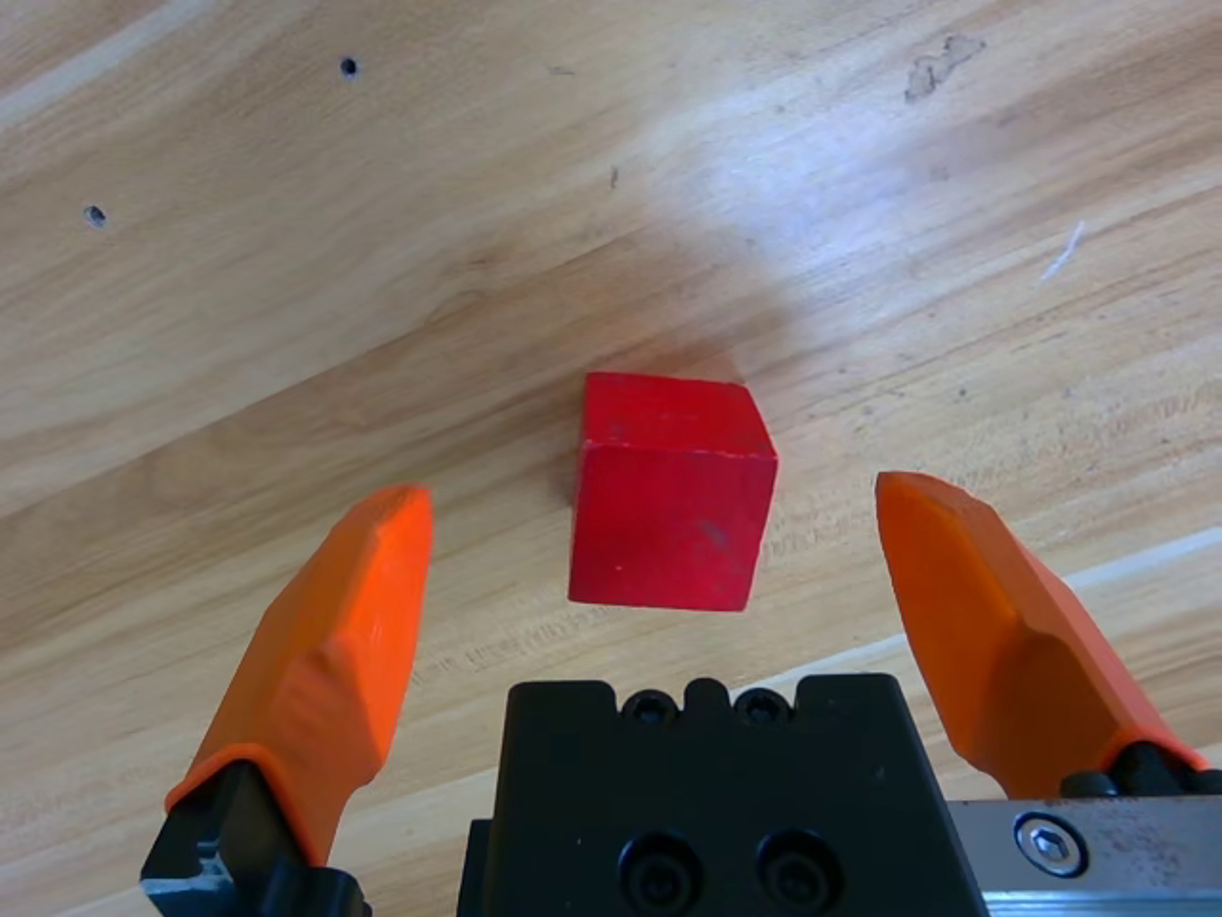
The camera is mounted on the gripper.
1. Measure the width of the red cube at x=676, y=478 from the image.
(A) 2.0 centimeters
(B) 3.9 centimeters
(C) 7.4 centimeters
(B)
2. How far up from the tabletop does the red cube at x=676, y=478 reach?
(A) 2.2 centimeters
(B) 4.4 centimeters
(B)
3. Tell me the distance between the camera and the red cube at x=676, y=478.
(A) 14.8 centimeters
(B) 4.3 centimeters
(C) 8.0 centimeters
(A)
